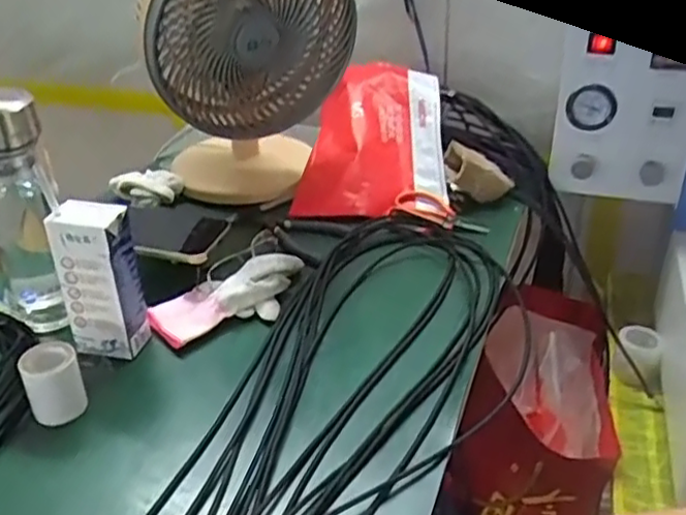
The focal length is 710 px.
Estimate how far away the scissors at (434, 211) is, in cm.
81.4
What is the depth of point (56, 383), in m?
0.536
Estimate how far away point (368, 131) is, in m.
0.871
